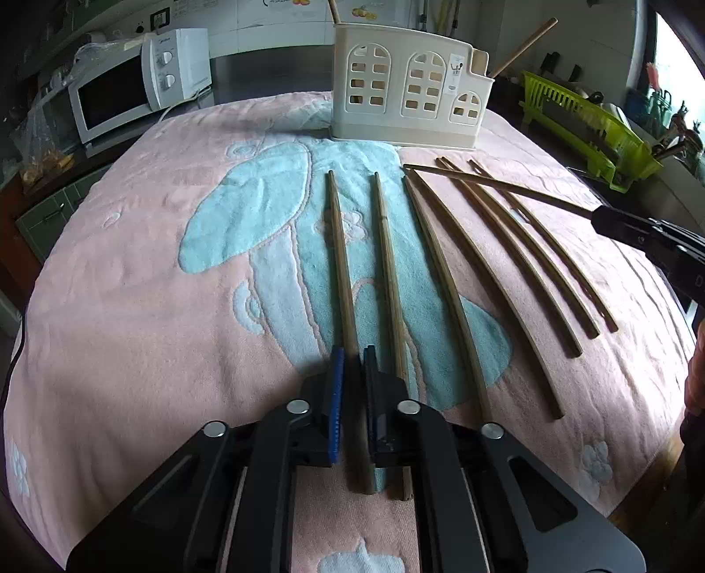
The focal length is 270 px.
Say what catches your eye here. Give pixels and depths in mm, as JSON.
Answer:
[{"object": "long brown wooden chopstick", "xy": [342, 265], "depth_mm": 165}]

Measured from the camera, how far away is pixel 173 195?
206mm

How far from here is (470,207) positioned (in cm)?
22.0

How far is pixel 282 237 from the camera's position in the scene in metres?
0.179

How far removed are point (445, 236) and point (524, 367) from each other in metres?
0.108

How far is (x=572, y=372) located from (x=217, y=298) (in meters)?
0.227

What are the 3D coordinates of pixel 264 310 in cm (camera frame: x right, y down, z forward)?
(-5.0, 1.4, 14.3)

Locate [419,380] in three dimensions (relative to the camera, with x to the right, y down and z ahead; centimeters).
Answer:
(3.1, 4.7, 12.6)

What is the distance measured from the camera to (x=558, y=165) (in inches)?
13.79

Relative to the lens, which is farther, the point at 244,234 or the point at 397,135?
the point at 397,135

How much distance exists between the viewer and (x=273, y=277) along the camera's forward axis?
0.158 metres

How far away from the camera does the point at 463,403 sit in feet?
0.389

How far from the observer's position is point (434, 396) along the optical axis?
4.76 inches

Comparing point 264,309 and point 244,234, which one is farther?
point 244,234

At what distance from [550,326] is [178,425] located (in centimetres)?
22.6

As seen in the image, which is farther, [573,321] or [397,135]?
[397,135]

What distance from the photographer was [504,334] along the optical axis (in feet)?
0.472

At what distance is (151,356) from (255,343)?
0.064 m
